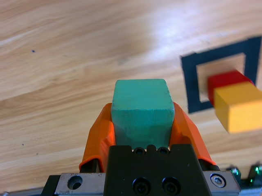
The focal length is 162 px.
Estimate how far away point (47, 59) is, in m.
0.223
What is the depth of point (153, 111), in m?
0.104
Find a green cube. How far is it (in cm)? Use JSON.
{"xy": [141, 106], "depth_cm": 10.6}
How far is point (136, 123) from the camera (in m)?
0.110
